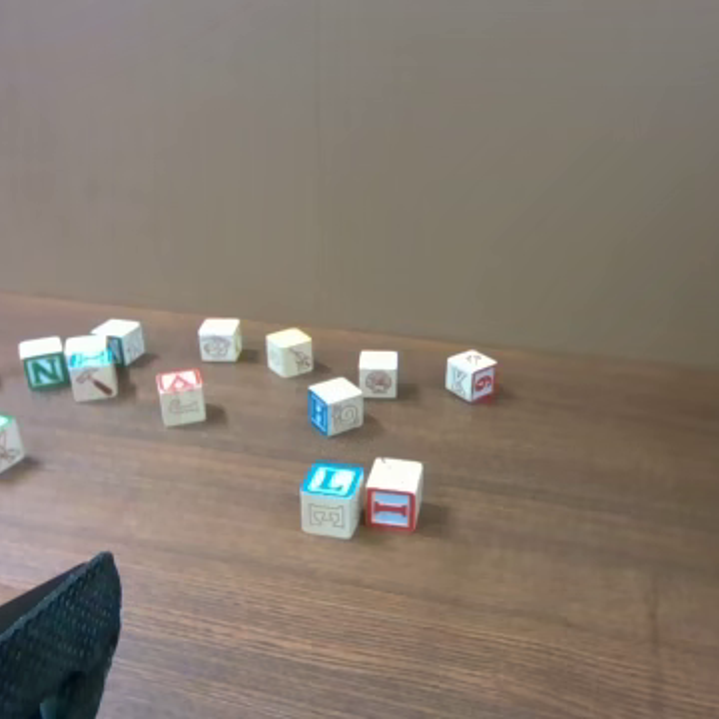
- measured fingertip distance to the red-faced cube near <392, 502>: 0.29 m.
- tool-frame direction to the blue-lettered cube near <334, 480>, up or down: Down.
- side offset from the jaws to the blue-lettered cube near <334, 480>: 0.06 m to the left.
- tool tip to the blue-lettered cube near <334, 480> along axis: 0.24 m.
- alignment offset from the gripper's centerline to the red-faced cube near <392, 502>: 0.03 m to the left, then 0.16 m down.
